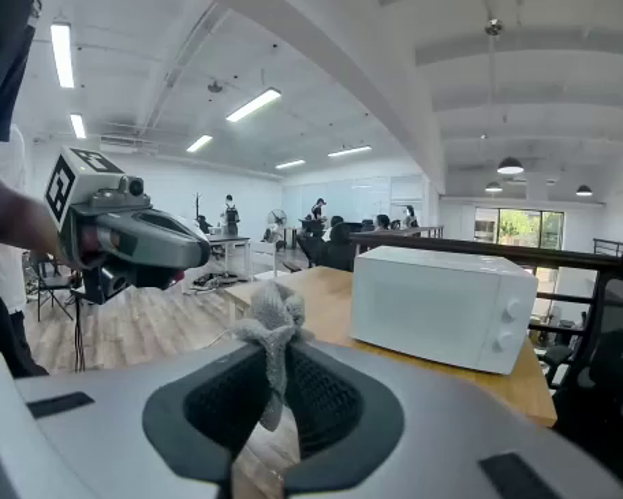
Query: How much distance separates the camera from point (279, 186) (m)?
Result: about 6.99 m
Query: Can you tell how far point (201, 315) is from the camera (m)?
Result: about 2.15 m
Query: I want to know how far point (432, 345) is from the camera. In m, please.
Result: about 0.48 m
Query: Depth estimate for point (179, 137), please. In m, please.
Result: about 4.61 m
